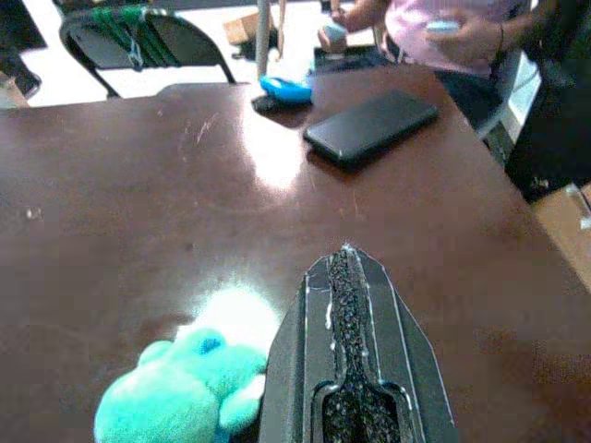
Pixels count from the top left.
Query: What distance separates the spot at pixel (54, 369) from the camera?
(A) 0.918 m
(B) 0.400 m
(C) 0.264 m
(D) 0.606 m
Result: C
Query: what depth is the spot at pixel (223, 181) at
(A) 1.647 m
(B) 0.401 m
(C) 0.642 m
(D) 1.028 m
Result: B
Query: I want the one farther from the camera, the spot at pixel (104, 141) or the spot at pixel (457, 221).
(A) the spot at pixel (104, 141)
(B) the spot at pixel (457, 221)
Result: A
Query: What's the range from the camera to the spot at pixel (482, 324)?
(A) 0.253 m
(B) 0.412 m
(C) 0.155 m
(D) 0.671 m
Result: A
Query: What's the distance to the spot at pixel (114, 330) from the camera position?
(A) 0.419 m
(B) 0.281 m
Result: B
Query: camera to the spot at pixel (149, 283) distance pls
(A) 1.092 m
(B) 2.044 m
(C) 0.311 m
(D) 0.583 m
Result: C
Query: How much distance lies between the spot at pixel (223, 181) and the spot at pixel (54, 369), point to point?
(A) 0.120 m
(B) 0.219 m
Result: B
